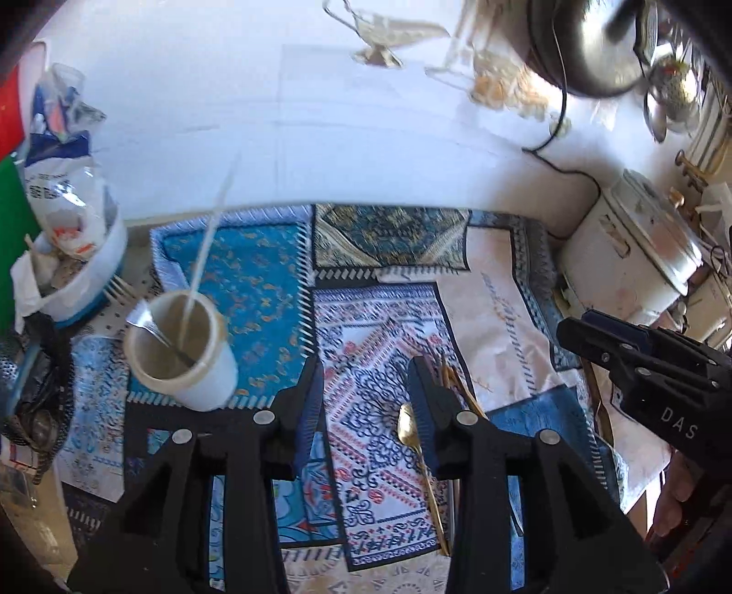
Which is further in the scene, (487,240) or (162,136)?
(487,240)

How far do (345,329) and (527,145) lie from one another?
36.4cm

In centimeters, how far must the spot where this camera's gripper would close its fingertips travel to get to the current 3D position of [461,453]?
6.8

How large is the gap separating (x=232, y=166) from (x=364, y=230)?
204 millimetres

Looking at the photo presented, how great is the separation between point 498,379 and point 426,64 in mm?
384

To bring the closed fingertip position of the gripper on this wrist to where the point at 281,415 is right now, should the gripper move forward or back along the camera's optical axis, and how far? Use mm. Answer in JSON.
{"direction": "back", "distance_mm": 50}

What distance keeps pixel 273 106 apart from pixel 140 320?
0.252 metres

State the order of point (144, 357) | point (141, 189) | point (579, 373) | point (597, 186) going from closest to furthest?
1. point (144, 357)
2. point (141, 189)
3. point (579, 373)
4. point (597, 186)

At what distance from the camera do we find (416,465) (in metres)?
0.242

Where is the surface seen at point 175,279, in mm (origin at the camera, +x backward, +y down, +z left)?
(-281, -18, 230)

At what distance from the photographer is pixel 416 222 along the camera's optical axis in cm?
39.6

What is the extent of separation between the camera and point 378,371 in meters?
0.299

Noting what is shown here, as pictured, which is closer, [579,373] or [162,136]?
[162,136]

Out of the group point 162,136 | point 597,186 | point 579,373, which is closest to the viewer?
point 162,136

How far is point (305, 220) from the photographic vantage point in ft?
1.188

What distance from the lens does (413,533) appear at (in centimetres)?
19.7

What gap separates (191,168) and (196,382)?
0.263 meters

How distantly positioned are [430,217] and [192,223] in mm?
335

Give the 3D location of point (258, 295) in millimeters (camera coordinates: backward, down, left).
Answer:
(-325, 2, 132)

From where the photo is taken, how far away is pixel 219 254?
0.350 meters

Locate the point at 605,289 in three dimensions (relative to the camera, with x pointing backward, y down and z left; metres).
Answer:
(-0.336, -0.007, -0.392)

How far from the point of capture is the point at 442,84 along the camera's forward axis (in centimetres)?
24.5

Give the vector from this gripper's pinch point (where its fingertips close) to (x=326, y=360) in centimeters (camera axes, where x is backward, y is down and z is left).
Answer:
(-16.5, 3.7, 4.3)

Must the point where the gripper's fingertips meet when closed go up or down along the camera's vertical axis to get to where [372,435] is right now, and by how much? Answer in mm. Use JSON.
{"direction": "down", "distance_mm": 106}

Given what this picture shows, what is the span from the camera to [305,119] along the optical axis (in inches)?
10.42

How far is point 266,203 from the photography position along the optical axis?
1.143 feet

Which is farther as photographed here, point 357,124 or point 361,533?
point 357,124
